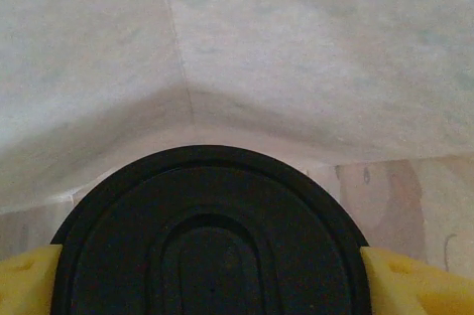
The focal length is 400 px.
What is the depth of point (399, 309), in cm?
6.9
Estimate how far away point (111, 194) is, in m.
0.095
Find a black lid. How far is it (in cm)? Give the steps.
Pixel: (159, 262)
Edge pixels: (62, 252), (358, 252)
Size in the image = 358 - 62 = 296 px
Real size ~ 6.5 cm
Distance = focal length * real size / size in the image = 400 * 6.5 / 296 = 8.8 cm
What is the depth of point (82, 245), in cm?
8.7
